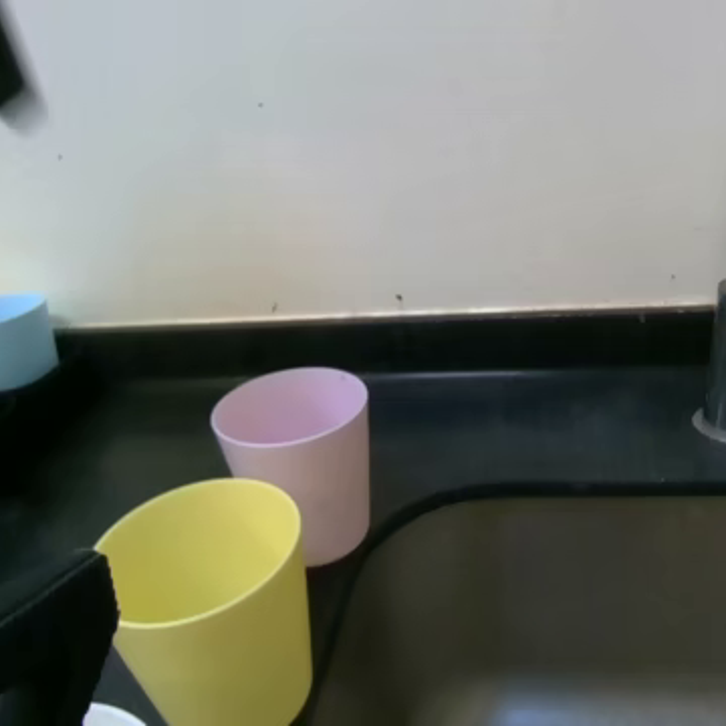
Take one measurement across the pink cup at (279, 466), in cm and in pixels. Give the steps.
True size: about 6.5 cm
Edges: (230, 466), (368, 466)
Size in pixels = 368 - 230 = 138 px
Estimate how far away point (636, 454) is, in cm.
39.5
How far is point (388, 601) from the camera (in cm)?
34.7
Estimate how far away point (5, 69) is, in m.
0.20
